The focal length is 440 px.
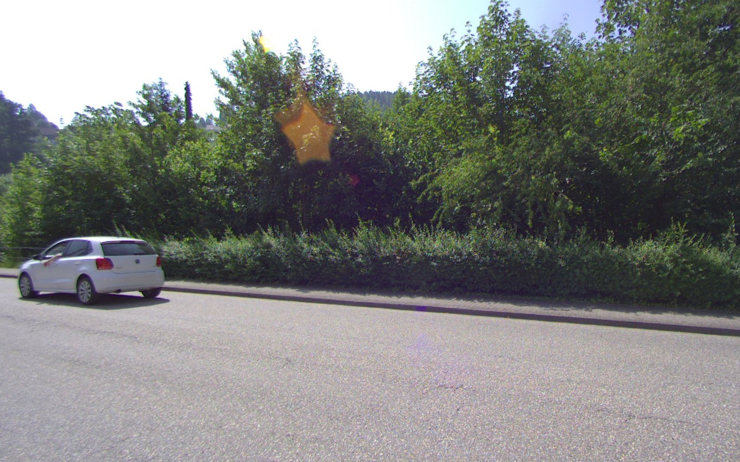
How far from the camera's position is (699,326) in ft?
21.3

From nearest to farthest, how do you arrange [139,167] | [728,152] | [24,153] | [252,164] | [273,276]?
[728,152] → [273,276] → [252,164] → [139,167] → [24,153]

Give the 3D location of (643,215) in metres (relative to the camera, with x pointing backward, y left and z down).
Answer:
(-10.33, -6.59, -0.35)

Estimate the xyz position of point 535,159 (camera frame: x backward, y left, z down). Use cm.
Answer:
(-975, -373, -155)

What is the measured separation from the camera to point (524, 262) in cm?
911

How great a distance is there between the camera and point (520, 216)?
1109 cm

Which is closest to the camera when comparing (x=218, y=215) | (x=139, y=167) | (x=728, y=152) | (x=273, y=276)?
(x=728, y=152)

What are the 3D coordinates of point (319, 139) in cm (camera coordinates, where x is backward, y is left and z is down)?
(-1337, 150, -265)

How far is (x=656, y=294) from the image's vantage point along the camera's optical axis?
8056 mm

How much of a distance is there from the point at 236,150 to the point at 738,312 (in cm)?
1395

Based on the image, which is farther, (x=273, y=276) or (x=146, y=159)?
(x=146, y=159)

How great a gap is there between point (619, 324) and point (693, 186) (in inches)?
206

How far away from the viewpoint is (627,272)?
8225 mm

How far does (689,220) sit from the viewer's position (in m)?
9.44

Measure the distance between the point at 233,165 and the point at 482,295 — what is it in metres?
10.6

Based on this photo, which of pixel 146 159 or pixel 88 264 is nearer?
pixel 88 264

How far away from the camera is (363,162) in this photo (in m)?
13.5

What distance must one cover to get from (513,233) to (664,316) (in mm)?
4679

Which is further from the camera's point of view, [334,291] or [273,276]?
[273,276]

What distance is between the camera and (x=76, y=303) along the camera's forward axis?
921cm

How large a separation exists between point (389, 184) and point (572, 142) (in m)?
5.32

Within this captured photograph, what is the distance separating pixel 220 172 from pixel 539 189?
12.0 metres

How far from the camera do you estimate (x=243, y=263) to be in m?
12.8
